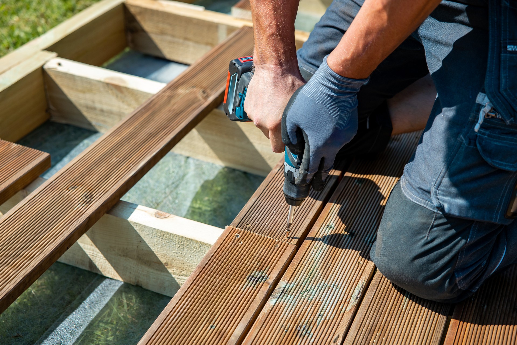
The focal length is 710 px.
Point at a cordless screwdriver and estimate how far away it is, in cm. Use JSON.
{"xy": [238, 114], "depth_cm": 114.4}
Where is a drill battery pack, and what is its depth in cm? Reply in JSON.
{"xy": [238, 88], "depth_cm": 113.5}
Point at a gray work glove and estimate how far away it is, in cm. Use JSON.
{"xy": [321, 122], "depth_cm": 100.2}
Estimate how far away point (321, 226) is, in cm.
111.6
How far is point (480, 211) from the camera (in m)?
0.972
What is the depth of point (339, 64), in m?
0.964
